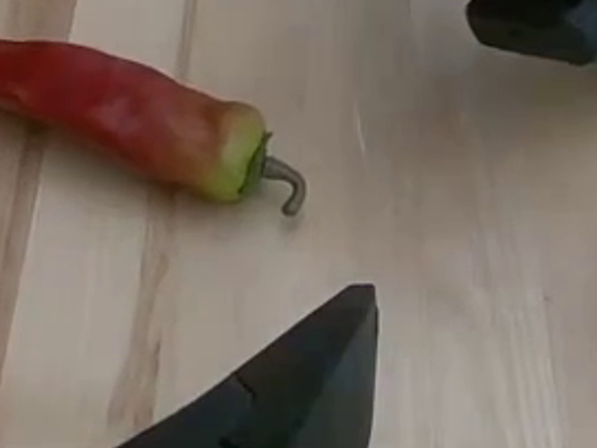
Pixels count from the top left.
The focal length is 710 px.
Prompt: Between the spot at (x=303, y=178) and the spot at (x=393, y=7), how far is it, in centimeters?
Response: 10.3 centimeters.

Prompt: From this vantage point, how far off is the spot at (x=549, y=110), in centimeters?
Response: 30.1 centimeters.

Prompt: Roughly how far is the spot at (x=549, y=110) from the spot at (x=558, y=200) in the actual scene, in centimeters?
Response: 4.5 centimeters.

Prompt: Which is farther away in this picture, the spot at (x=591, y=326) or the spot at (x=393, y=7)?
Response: The spot at (x=393, y=7).

